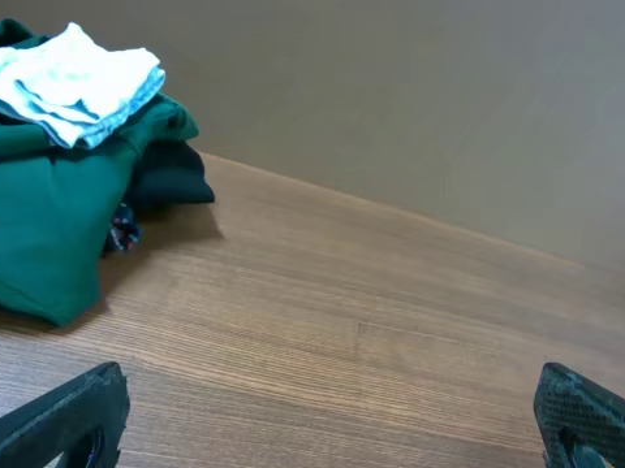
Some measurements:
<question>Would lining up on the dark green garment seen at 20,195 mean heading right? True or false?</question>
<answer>False</answer>
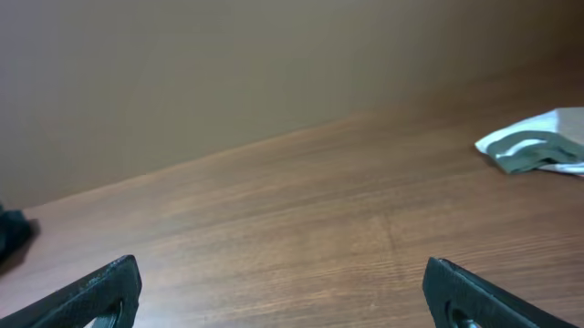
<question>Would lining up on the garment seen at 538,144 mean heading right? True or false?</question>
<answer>True</answer>
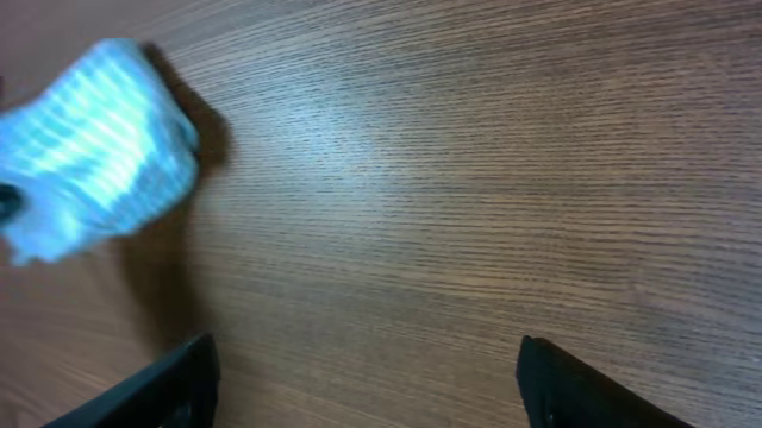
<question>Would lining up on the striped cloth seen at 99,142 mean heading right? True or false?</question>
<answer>False</answer>
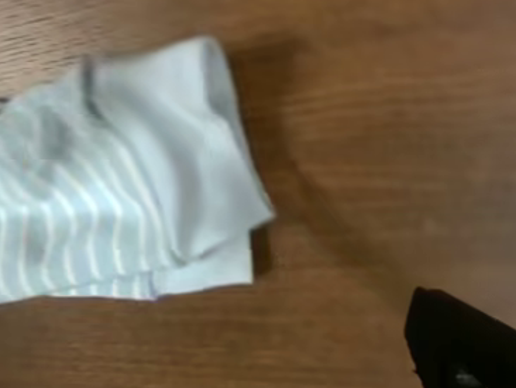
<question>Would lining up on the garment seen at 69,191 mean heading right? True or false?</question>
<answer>False</answer>
